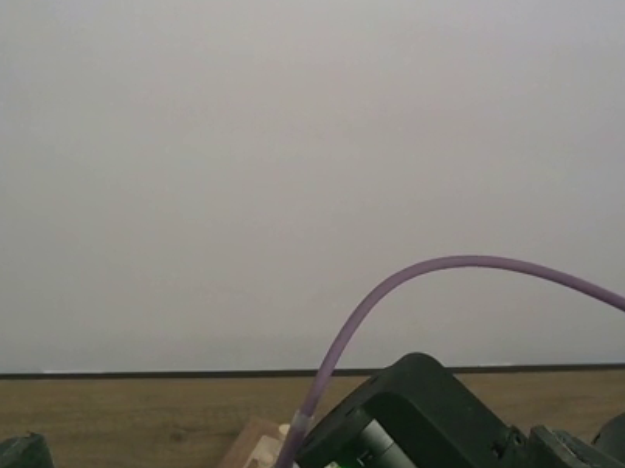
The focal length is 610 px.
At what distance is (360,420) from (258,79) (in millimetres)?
425

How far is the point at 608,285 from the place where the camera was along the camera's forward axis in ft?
2.69

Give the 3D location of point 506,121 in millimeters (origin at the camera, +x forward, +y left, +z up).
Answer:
(678, -212, 123)

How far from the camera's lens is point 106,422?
569 mm

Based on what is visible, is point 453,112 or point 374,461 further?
point 453,112

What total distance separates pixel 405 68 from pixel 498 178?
17.8 centimetres

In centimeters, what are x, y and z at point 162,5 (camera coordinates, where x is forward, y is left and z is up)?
(53.6, 13.4, 20.2)

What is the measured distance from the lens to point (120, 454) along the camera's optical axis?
53.4 cm

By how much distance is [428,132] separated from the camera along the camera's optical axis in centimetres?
65.7

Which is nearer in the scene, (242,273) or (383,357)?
(242,273)

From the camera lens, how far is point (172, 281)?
64.6 centimetres

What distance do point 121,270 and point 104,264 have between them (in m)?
0.02

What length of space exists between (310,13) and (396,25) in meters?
0.09

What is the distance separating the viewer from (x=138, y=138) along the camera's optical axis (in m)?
0.58

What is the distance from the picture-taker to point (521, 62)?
65.3 centimetres

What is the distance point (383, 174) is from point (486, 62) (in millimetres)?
155

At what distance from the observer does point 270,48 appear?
0.58 metres

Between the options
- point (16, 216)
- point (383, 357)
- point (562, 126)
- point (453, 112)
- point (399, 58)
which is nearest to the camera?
point (16, 216)

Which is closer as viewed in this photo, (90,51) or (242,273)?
(90,51)

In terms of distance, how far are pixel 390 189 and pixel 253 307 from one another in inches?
7.92

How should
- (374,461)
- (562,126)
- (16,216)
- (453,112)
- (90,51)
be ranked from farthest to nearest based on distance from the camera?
(562,126) > (453,112) > (16,216) > (90,51) > (374,461)

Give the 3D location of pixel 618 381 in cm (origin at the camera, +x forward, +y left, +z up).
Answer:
(79.8, -39.7, -19.3)

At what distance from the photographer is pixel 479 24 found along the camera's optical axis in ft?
2.05
